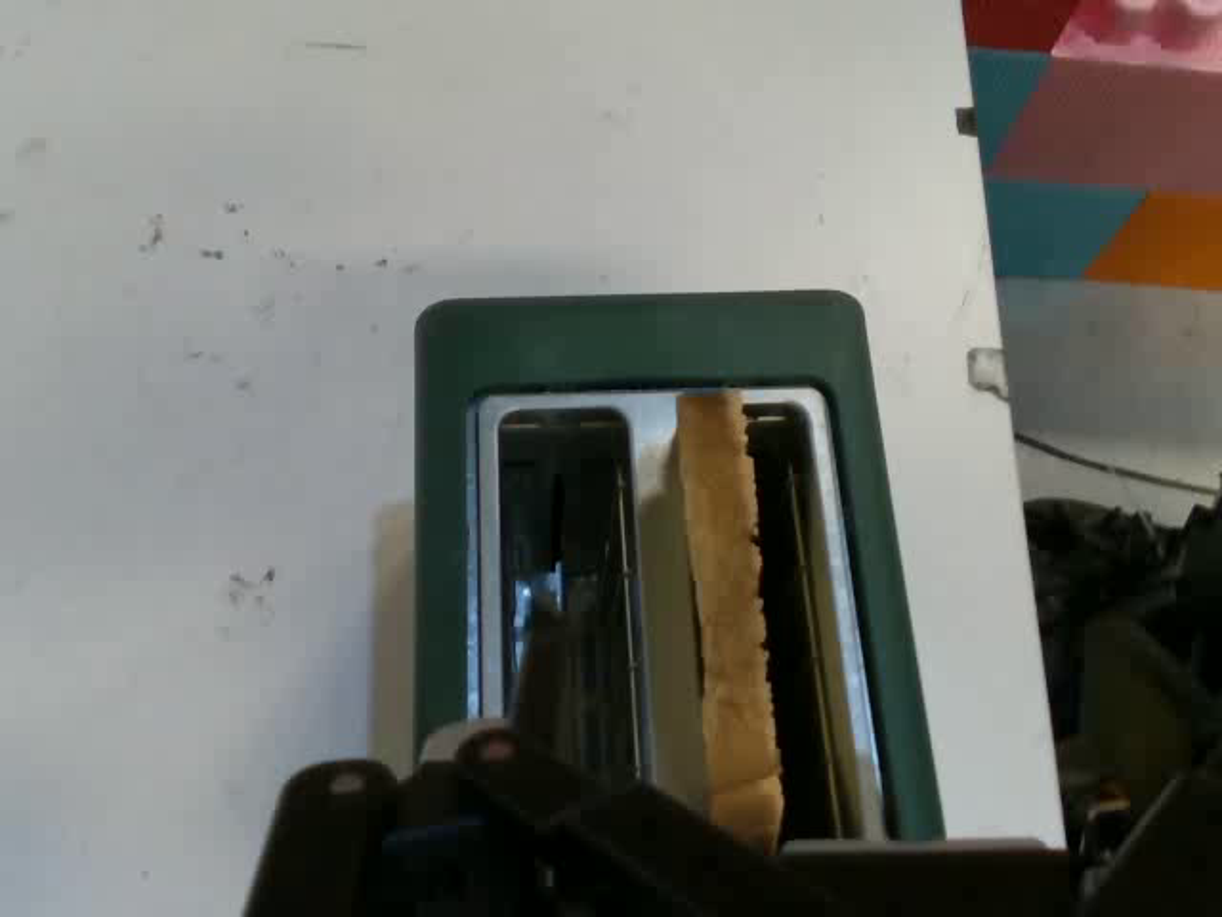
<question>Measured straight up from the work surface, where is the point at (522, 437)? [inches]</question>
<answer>5.6 inches</answer>
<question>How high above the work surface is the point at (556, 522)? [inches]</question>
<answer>3.5 inches</answer>
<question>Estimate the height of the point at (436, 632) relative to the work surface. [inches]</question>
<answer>6.0 inches</answer>
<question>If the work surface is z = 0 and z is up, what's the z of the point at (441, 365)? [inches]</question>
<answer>6.1 inches</answer>
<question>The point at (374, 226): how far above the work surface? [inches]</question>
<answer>0.0 inches</answer>
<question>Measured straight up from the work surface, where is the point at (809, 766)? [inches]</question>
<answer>5.2 inches</answer>
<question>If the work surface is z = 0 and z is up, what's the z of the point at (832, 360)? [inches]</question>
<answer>6.3 inches</answer>
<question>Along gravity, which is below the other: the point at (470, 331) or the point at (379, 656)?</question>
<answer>the point at (379, 656)</answer>
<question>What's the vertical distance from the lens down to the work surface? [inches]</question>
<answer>17.1 inches</answer>
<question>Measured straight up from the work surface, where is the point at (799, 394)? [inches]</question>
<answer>6.3 inches</answer>
